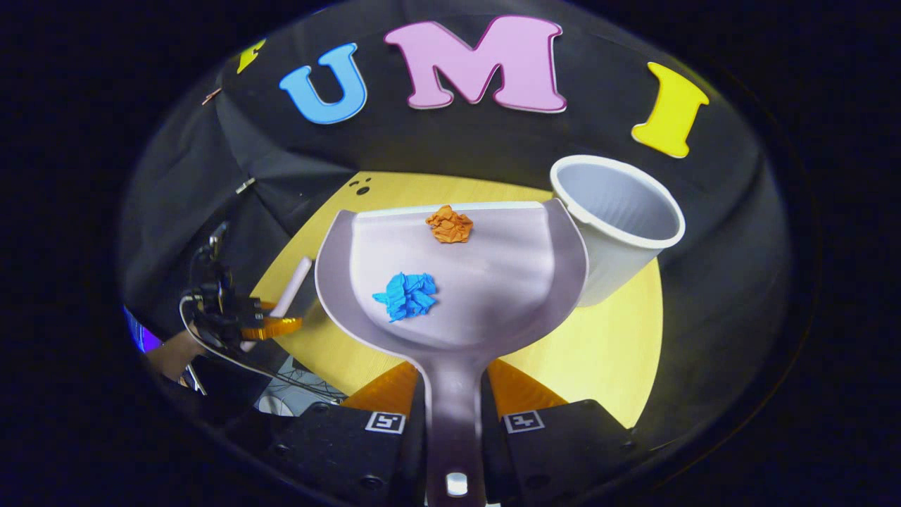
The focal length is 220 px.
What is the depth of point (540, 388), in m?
0.088
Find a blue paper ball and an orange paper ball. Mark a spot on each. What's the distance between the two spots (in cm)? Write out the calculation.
Blue paper ball: pixel (406, 296), depth: about 16.1 cm
Orange paper ball: pixel (450, 224), depth: about 17.9 cm
Gap in the image plane: about 7.0 cm
Depth gap = 17.9 - 16.1 = 1.8 cm
Distance = sqrt(gap in the image plane^2 + depth gap^2) = sqrt(7.0^2 + 1.8^2) = 7.2 cm
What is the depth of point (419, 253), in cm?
18.0
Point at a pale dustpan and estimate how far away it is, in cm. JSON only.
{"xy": [493, 281], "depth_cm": 16.4}
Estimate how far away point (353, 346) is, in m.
0.264
